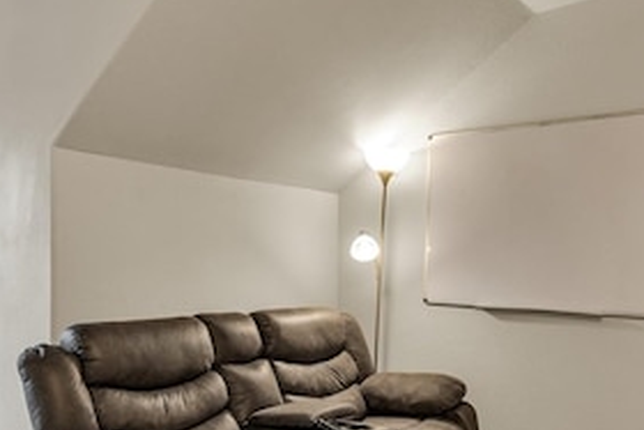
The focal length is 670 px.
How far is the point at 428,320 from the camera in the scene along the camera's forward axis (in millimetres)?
3654

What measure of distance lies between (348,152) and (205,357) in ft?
4.98

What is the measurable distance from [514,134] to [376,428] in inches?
65.9

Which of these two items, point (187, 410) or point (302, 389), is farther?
point (302, 389)

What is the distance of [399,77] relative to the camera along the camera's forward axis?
3384 millimetres

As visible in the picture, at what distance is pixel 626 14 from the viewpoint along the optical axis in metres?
3.17

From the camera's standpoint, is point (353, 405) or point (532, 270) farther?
point (532, 270)

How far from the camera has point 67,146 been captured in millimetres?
2655

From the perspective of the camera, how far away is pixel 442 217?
361cm

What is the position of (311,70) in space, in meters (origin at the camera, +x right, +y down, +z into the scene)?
(-0.05, -0.64, 3.06)

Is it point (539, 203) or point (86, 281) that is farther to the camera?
point (539, 203)

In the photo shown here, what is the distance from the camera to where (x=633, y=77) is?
10.3 ft

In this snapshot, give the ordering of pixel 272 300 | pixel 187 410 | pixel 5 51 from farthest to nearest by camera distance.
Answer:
pixel 272 300 > pixel 5 51 > pixel 187 410

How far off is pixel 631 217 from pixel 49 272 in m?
2.51

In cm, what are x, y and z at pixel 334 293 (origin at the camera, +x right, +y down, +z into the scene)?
(7, 49, 405)

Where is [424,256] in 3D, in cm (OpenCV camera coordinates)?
(56, 24, 370)

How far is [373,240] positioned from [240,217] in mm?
767

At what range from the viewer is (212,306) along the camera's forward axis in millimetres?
3205

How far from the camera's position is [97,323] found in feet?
8.28

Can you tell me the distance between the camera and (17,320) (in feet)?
8.92

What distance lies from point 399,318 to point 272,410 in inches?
53.6

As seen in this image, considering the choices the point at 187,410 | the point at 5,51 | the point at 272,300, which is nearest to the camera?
the point at 187,410

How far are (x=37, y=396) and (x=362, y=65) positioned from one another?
6.57 feet
